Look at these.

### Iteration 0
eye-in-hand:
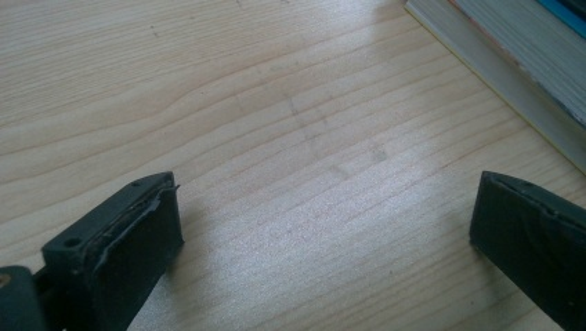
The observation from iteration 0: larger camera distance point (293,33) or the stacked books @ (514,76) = point (293,33)

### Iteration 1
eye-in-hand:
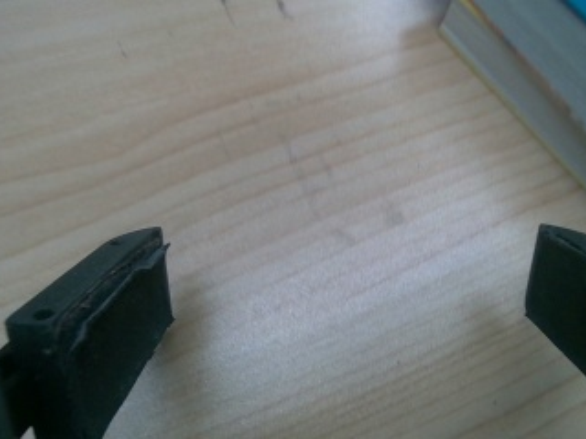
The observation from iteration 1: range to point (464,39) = 0.142 m
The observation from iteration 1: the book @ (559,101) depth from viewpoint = 0.114 m

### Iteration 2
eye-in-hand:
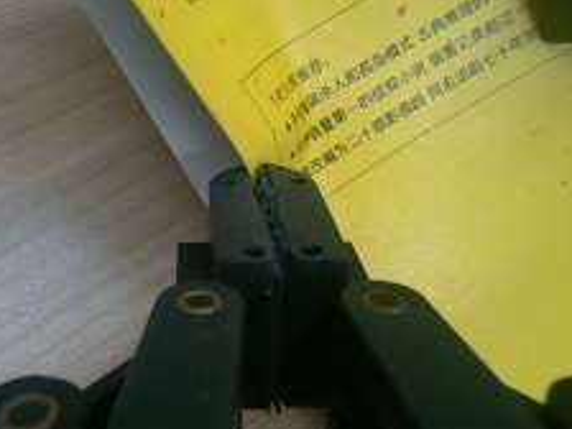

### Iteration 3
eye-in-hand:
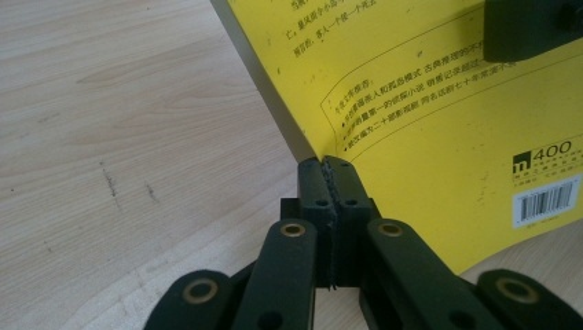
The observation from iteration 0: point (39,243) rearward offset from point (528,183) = 0.024 m
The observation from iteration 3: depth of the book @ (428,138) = 0.142 m
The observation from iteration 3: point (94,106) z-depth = 0.230 m
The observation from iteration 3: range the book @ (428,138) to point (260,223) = 0.121 m
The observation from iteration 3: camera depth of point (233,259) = 0.192 m
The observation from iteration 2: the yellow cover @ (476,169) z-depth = 0.121 m
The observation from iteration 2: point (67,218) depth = 0.136 m
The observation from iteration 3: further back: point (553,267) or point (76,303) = point (553,267)
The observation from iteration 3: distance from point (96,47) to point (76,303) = 0.209 m
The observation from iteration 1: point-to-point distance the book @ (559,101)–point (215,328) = 0.118 m
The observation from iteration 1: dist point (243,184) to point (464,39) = 0.097 m
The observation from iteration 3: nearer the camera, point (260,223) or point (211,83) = point (260,223)
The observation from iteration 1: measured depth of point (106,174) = 0.125 m
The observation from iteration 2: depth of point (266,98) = 0.102 m
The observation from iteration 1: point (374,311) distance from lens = 0.105 m
